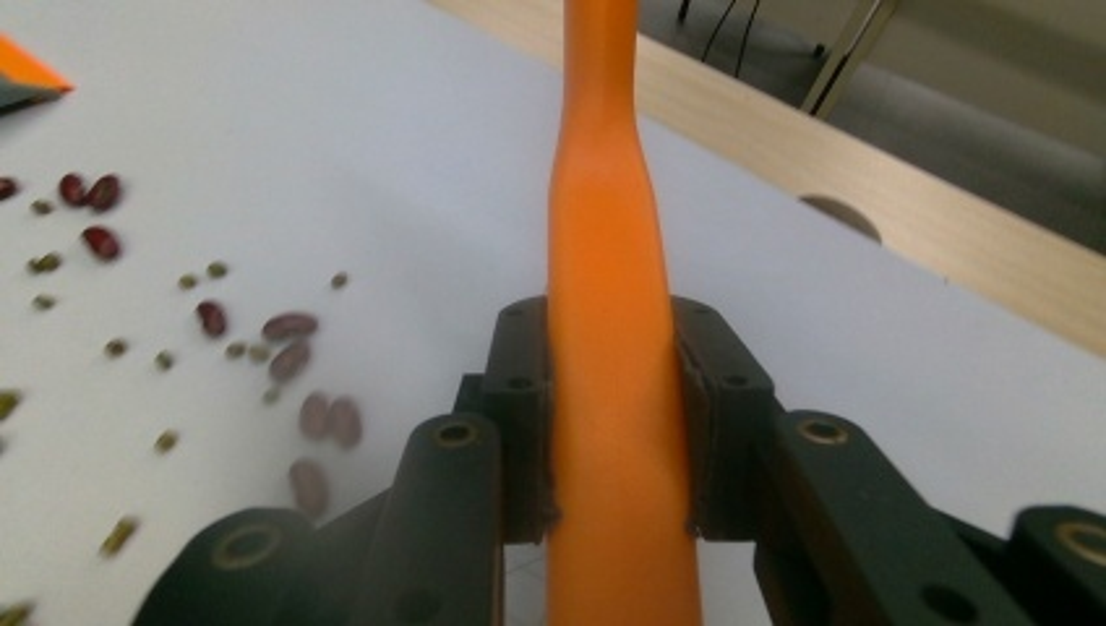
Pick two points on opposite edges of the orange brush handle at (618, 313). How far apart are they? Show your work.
True size ≈ 1.8 cm
Opposite edges: (551, 313), (671, 313)
Apparent size = 671 − 551 = 120 px
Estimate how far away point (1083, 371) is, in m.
0.22
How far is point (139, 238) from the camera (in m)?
0.20
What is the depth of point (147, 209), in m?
0.21
